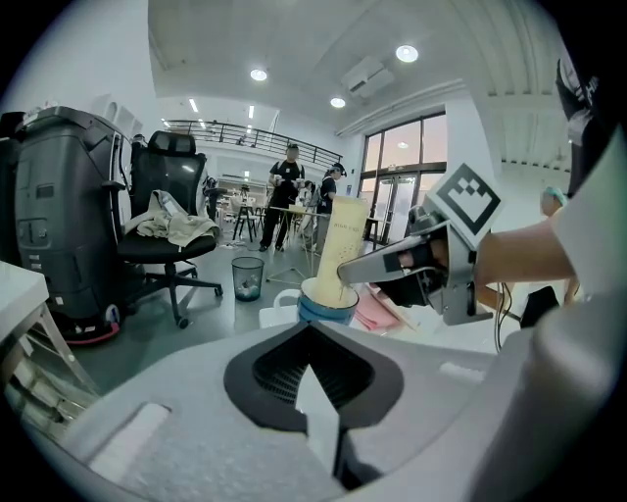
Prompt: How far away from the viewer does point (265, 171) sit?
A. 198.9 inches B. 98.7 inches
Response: A. 198.9 inches

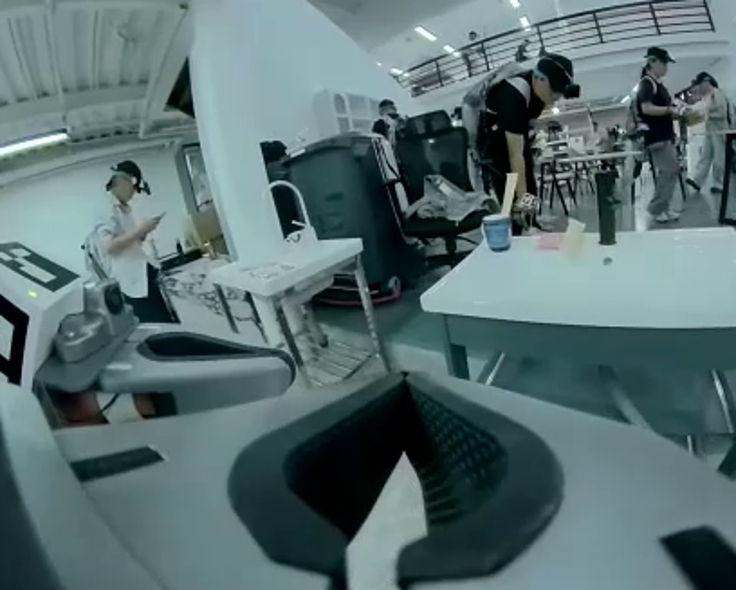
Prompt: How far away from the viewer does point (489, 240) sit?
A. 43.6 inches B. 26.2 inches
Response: B. 26.2 inches

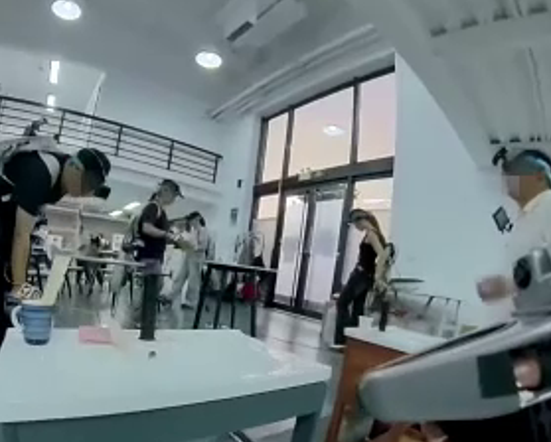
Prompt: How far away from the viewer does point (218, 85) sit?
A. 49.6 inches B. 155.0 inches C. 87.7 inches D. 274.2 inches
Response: D. 274.2 inches

